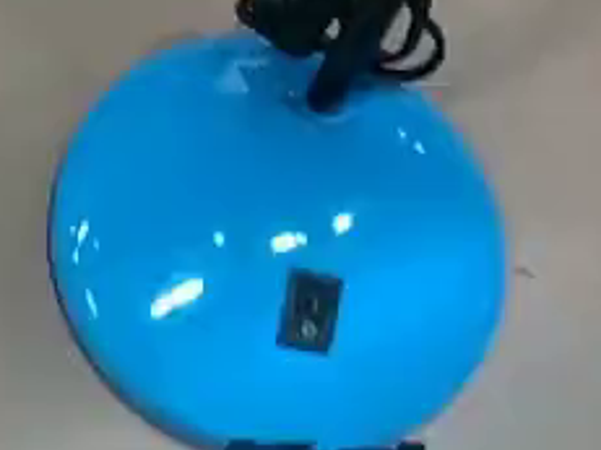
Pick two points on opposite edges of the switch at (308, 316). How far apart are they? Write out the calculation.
Actual size: about 2.0 cm
Endpoints: (303, 348), (316, 274)
Size in the image = sqrt((316 - 303)^2 + (348 - 274)^2) = 75 px
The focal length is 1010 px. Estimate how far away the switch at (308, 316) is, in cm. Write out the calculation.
Depth = focal length * actual size / size in the image = 1010 * 2.0 / 75 = 26.9 cm
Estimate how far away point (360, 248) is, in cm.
30.7
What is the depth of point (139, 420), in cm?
27.1
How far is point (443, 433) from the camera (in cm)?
30.0
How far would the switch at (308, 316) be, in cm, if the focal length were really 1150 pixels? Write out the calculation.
Depth = focal length * actual size / size in the image = 1150 * 2.0 / 75 = 30.7 cm
